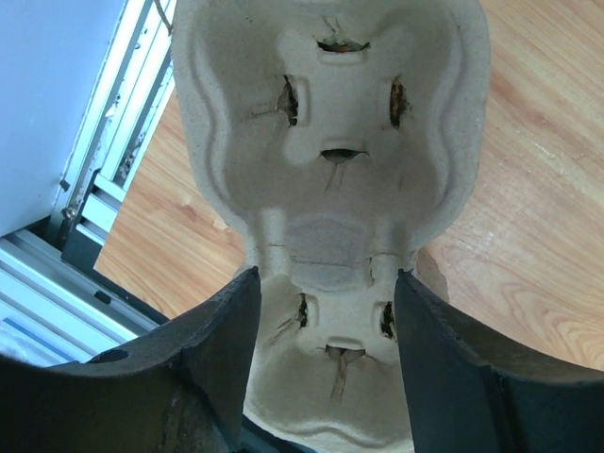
* **the point at (453, 30) z distance from camera:** 12.0cm.
* **estimated depth of the point at (341, 360):** 22.1cm.
* **depth to the point at (313, 339):** 22.5cm.
